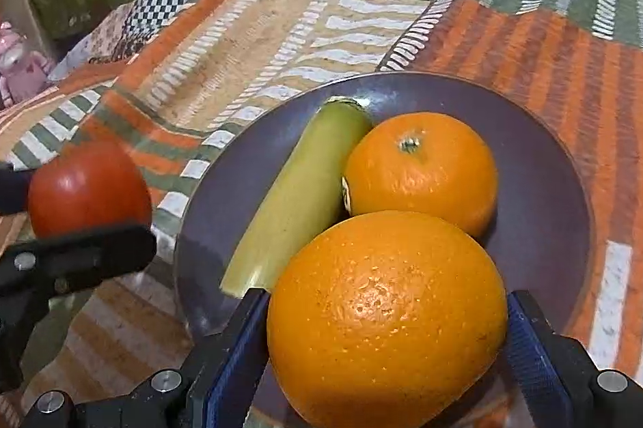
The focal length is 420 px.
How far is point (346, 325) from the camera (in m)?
0.090
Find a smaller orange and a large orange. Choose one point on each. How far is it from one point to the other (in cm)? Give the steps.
Smaller orange: at (422, 173), depth ≈ 15.8 cm
Large orange: at (388, 326), depth ≈ 8.8 cm
Offset in the image plane ≈ 3.9 cm
Depth offset = 15.8 − 8.8 = 7.0 cm
Straight-line distance = √(offset in the image plane² + depth offset²) = √(3.9² + 7.0²) = 8.0 cm
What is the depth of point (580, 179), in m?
0.178
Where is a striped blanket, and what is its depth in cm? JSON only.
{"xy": [637, 152], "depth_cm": 20.7}
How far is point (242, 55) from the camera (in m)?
0.311
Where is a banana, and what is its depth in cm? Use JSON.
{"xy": [299, 196], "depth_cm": 17.6}
